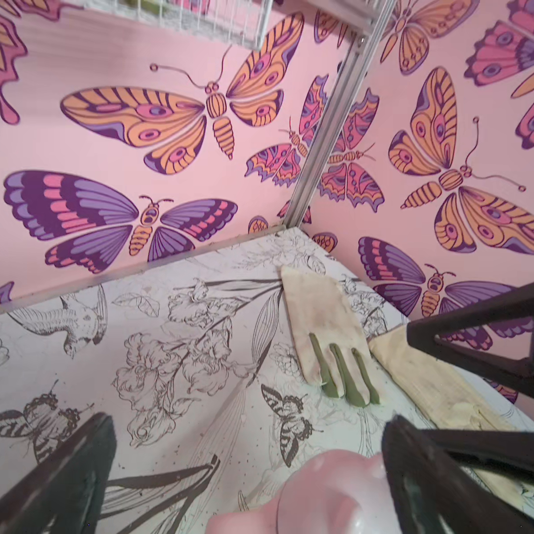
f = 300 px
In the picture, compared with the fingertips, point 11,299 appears higher.
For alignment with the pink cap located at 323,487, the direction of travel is right.
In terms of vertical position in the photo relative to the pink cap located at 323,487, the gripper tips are further up.
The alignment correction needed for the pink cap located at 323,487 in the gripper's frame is 0.040 meters to the right and 0.089 meters down.
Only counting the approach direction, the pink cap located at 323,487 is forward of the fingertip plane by 0.032 meters.
